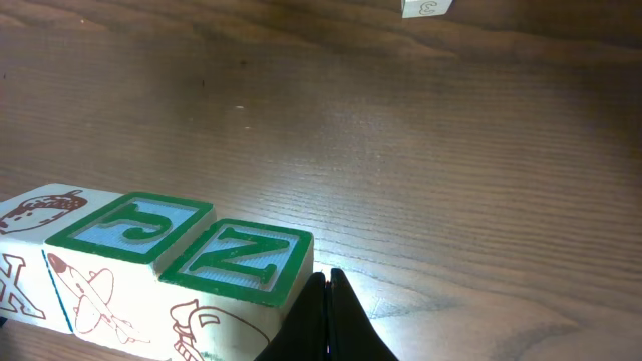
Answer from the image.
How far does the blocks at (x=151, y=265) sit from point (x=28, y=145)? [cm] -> 31.6 cm.
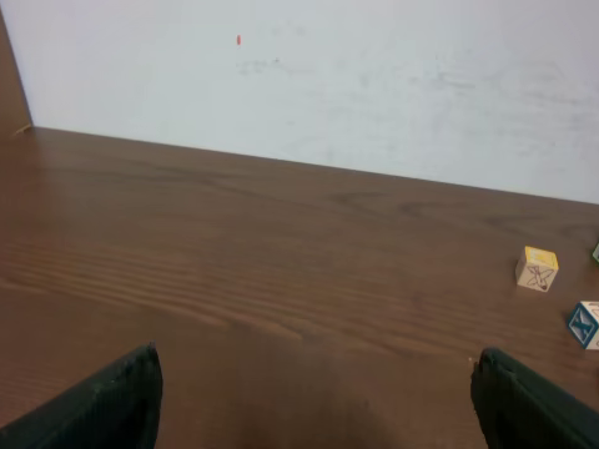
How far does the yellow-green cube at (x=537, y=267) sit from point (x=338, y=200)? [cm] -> 24.6 cm.
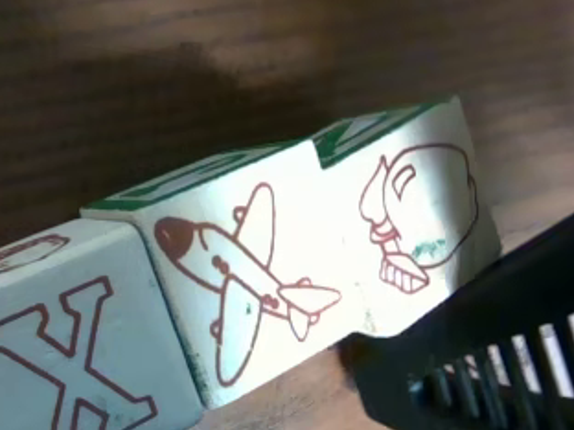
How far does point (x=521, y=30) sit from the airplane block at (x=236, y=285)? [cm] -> 11.7 cm.
